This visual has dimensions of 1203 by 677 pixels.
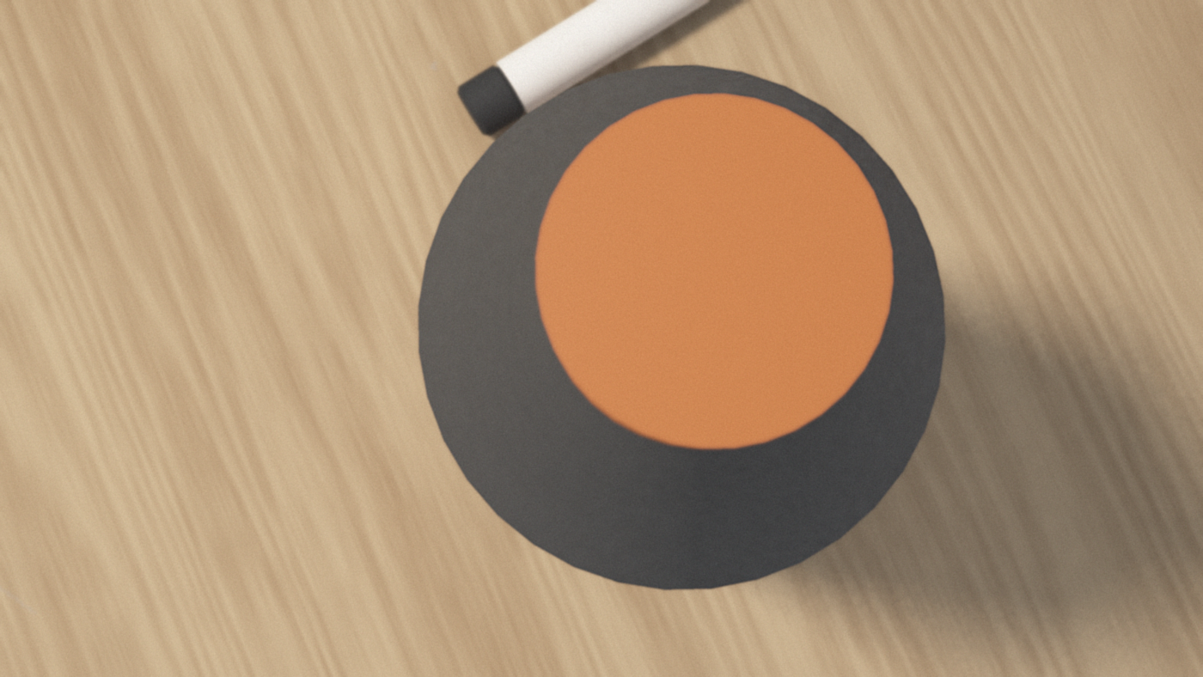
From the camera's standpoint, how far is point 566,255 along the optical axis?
11.8cm

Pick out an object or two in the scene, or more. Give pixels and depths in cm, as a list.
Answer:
- bottle (681, 327): 11.7 cm

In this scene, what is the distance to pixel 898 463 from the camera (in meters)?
0.165

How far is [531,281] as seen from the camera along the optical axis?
14.2 centimetres

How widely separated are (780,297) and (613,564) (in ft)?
0.183

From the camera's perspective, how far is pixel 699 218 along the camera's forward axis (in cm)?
11.8

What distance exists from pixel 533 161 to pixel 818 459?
4.5 centimetres

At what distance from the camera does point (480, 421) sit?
158 mm

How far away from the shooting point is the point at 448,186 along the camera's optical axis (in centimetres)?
28.9

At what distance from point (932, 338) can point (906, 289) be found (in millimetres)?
11

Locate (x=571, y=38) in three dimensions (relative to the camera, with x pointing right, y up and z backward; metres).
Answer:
(-0.006, 0.060, -0.279)

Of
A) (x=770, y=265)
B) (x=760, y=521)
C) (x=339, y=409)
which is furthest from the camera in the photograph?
(x=339, y=409)

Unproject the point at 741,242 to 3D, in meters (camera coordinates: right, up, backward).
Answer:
(0.012, 0.008, -0.118)

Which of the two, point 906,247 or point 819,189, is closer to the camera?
point 819,189

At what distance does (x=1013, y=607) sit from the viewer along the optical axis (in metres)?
0.282

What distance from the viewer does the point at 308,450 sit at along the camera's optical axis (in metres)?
0.285

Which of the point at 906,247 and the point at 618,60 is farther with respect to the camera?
the point at 618,60

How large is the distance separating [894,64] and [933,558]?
101 mm
